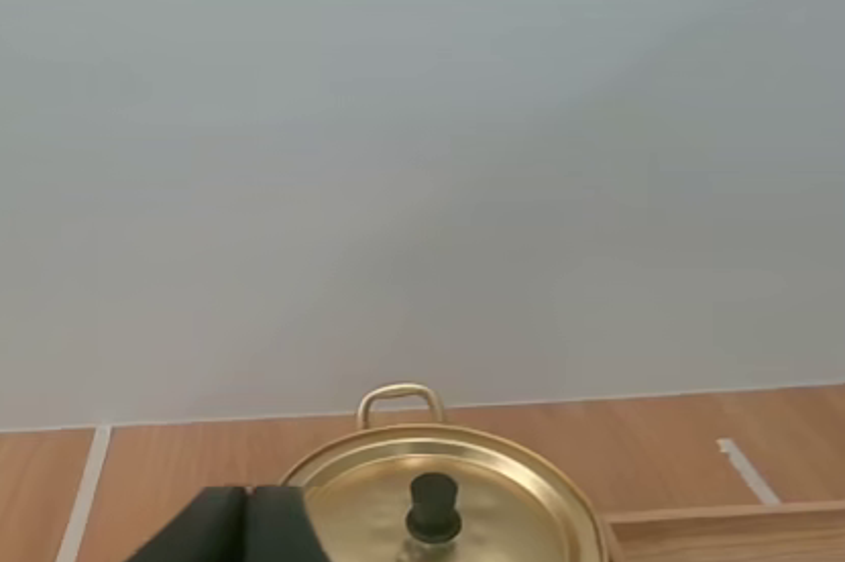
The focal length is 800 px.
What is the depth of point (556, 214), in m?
0.54
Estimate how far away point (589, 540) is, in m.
0.39
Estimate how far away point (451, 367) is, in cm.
59.4
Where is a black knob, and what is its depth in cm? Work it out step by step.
Position in the image: (432, 522)
Edge pixels: (433, 473), (433, 542)
Apparent size = 542 − 473 = 69 px
True size ≈ 3.4 cm
Distance from the camera = focal length × true size / apparent size = 800 × 3.4 / 69 = 39.4 cm
